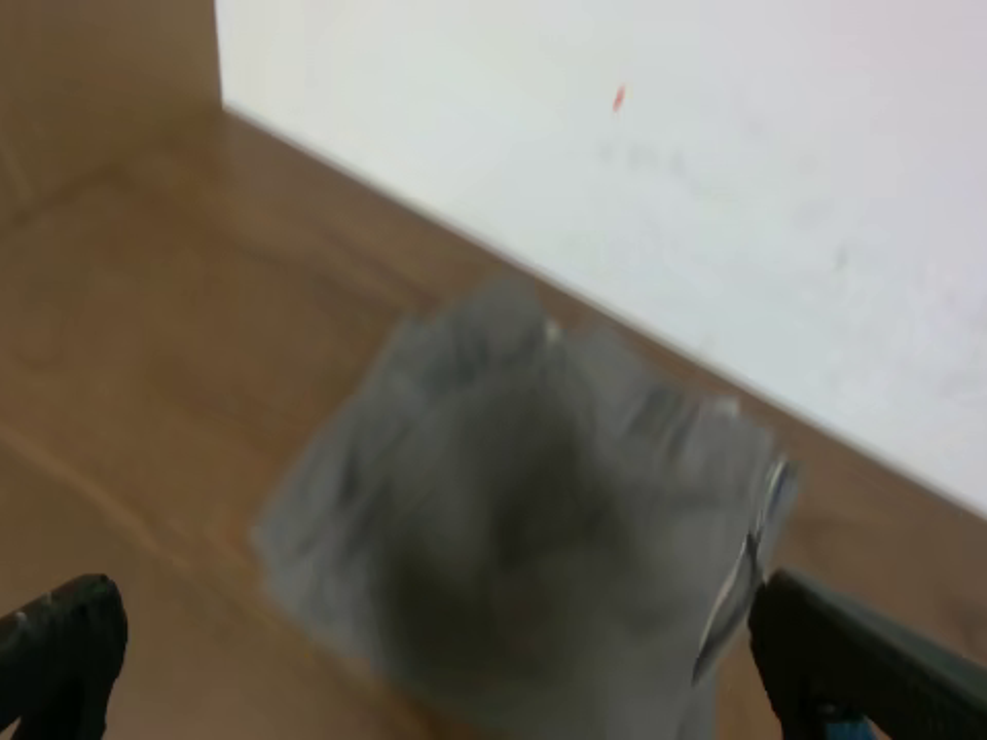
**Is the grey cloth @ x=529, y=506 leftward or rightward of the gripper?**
Right.

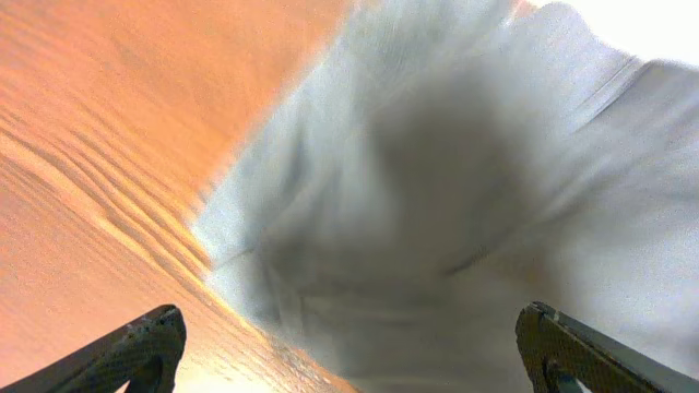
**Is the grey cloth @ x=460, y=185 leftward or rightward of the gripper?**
Right.

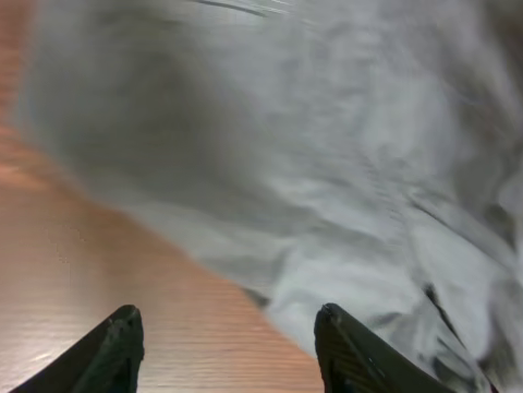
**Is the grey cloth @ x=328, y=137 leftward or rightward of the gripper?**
Right.

